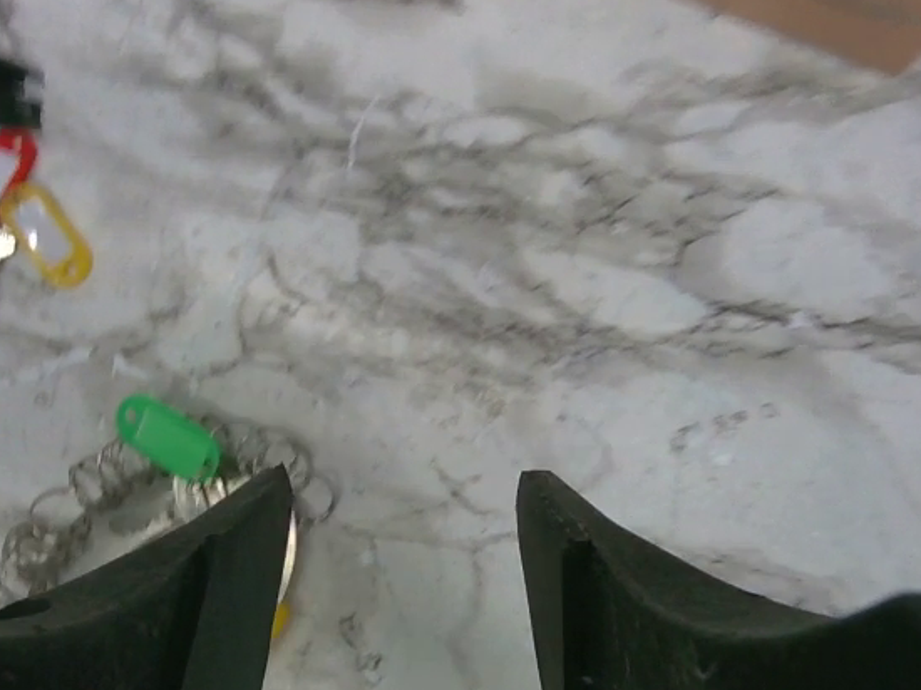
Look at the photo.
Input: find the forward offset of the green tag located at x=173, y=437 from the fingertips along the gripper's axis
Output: approximately 0.069 meters
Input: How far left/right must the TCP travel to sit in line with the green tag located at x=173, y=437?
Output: 0.091 meters left
